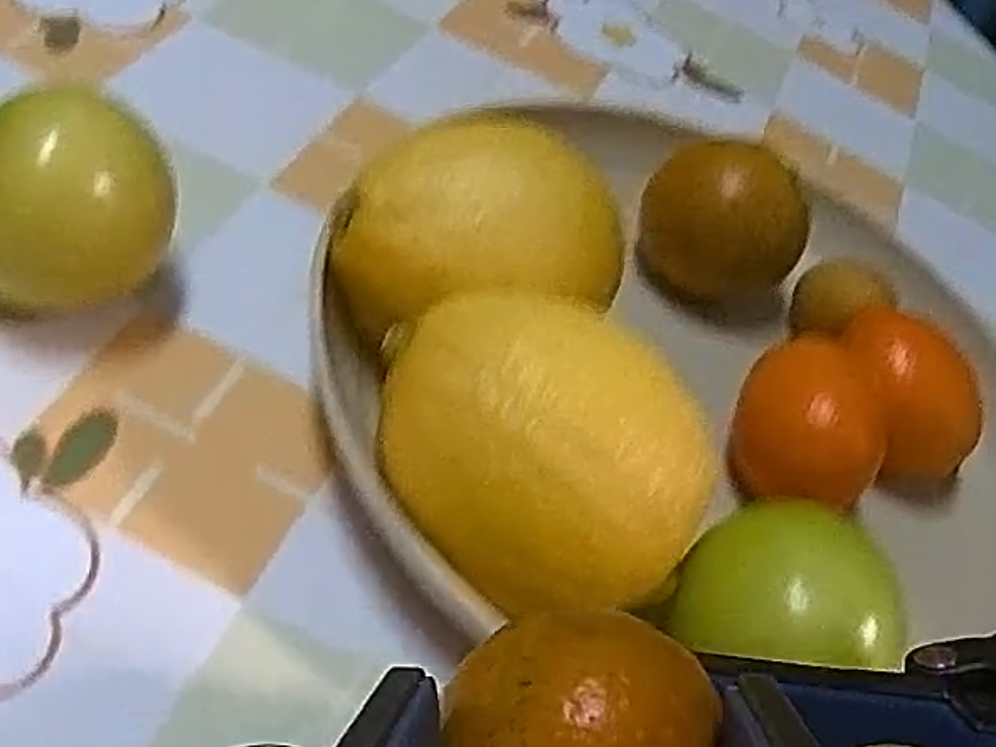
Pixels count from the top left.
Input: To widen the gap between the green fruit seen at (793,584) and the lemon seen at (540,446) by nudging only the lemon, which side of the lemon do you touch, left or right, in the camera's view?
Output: right
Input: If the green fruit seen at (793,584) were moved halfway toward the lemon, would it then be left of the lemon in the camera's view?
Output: no
